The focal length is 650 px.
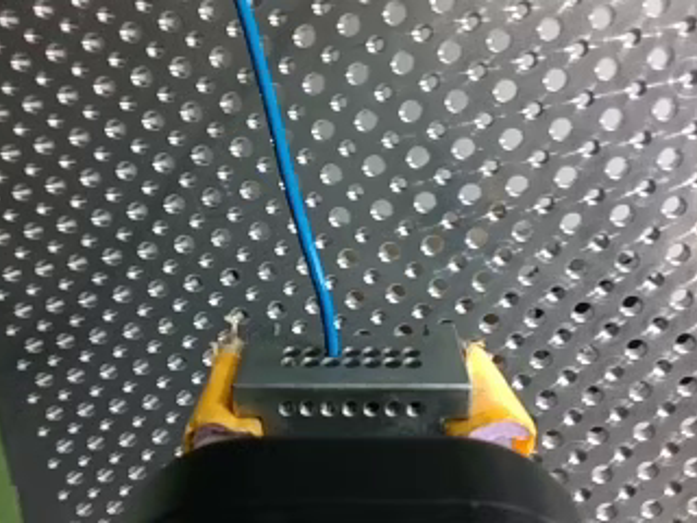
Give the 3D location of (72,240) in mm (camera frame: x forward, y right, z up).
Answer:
(334, -141, 11)

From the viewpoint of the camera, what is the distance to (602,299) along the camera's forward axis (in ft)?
0.952

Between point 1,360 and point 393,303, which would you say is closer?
point 393,303

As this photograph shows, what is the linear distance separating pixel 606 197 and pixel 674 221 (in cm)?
2.9

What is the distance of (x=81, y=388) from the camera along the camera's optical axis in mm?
354

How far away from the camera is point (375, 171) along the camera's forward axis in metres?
0.298

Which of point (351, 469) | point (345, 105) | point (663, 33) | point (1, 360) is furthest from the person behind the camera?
point (1, 360)

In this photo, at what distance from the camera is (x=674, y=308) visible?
0.285 meters

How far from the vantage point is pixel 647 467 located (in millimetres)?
305

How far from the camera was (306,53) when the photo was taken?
0.954ft

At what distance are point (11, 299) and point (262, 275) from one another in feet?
0.464

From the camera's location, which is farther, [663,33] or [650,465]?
[650,465]

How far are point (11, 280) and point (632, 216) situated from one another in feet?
1.008

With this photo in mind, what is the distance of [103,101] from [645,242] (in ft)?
0.835

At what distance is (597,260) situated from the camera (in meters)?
0.287

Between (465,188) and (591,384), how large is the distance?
0.107m

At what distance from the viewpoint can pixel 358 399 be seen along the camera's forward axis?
11.2cm

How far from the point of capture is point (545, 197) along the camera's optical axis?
0.941ft

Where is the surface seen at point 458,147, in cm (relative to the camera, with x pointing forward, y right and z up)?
(28.8, 4.8, 5.0)

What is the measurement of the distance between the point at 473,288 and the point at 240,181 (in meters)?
0.120

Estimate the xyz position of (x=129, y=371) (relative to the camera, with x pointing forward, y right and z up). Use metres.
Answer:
(0.345, -0.116, -0.058)

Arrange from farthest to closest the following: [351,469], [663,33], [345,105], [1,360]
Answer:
[1,360] → [345,105] → [663,33] → [351,469]

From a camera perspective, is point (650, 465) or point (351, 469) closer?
point (351, 469)
